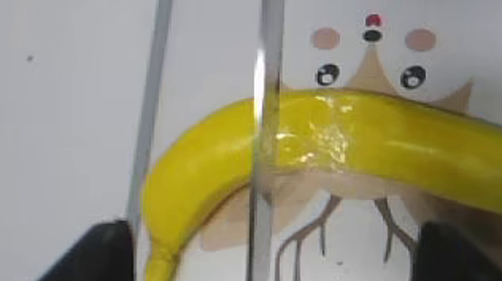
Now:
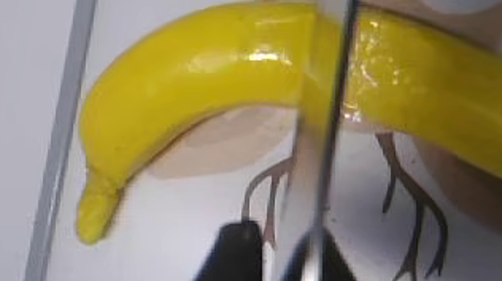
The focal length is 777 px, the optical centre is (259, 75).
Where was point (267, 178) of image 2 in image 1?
[292, 242]
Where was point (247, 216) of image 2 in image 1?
[277, 273]
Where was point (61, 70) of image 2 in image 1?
[130, 169]
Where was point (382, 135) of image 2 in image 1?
[379, 201]
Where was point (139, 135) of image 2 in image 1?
[189, 208]
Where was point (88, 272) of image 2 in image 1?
out of view
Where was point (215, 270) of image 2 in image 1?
on the gripper
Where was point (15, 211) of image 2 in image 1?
out of view
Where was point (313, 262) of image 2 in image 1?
on the gripper
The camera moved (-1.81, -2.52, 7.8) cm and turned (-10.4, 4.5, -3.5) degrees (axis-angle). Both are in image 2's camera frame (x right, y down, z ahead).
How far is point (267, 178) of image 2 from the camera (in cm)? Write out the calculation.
Same point in image 1: (292, 242)
Lens distortion: small
Without the rotation = (292, 242) rotated by (10.4, -4.5, 3.5) degrees = (225, 98)
Parallax in y = 98 - 178 = -80 px
Pixels from centre = 98 - 75 = 23 px
Depth = (focal length · move down - pixels from centre · move ahead) / parallax = (777 · (-2.52) - 23 · 7.8) / (-80) = (-1958.04 - 179.4) / (-80) = -2137.44 / (-80) = 26.7 cm
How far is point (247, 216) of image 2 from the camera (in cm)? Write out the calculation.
Same point in image 1: (277, 273)
Lens distortion: small
Without the rotation = (277, 273) rotated by (10.4, -4.5, 3.5) degrees = (209, 127)
Parallax in y = 127 - 216 = -89 px
Pixels from centre = 127 - 75 = 52 px
Depth = (focal length · move down - pixels from centre · move ahead) / parallax = (777 · (-2.52) - 52 · 7.8) / (-89) = (-1958.04 - 405.6) / (-89) = -2363.64 / (-89) = 26.6 cm
